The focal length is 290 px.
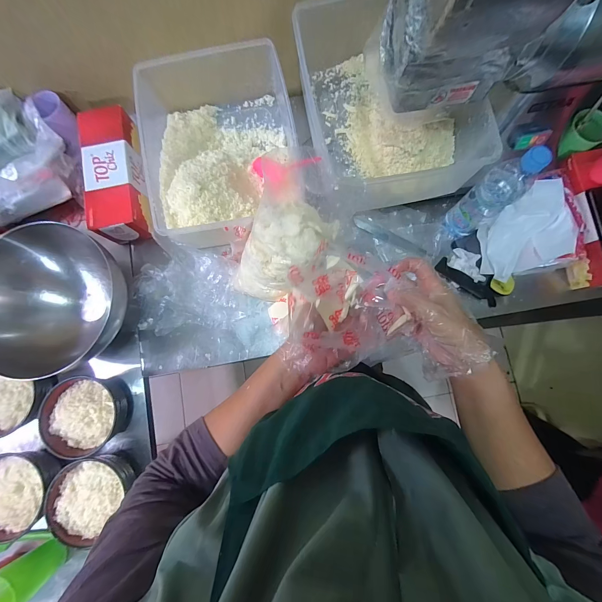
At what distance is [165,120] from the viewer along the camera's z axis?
0.656 m

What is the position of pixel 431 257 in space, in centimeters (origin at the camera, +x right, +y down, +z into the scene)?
(27.5, -9.2, 60.2)

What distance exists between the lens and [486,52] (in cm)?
37.0

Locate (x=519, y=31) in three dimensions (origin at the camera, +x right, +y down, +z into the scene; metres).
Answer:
(0.260, -0.322, 0.342)

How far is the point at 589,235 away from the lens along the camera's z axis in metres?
0.544

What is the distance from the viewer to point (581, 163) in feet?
1.823

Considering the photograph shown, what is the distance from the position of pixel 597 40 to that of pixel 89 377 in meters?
0.947

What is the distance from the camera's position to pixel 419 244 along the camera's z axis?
1.986ft

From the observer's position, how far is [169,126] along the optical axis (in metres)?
0.646

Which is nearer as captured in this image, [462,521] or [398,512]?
[462,521]

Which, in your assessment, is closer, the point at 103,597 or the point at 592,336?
the point at 103,597

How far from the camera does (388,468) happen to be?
0.231m

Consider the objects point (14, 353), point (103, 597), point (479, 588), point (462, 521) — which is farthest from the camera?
point (14, 353)

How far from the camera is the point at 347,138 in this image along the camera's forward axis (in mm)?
593

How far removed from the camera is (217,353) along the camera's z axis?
607 millimetres

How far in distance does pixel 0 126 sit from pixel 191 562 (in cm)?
82.6

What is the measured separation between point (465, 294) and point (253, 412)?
1.668 ft

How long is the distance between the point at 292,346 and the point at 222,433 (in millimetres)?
131

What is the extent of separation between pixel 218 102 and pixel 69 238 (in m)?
0.456

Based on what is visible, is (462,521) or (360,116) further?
(360,116)

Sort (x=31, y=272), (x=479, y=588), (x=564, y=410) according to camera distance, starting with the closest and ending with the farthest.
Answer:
(x=479, y=588) < (x=31, y=272) < (x=564, y=410)

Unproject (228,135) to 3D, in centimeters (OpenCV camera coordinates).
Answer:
(-16.8, -38.5, 66.6)

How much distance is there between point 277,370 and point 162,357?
37.0cm
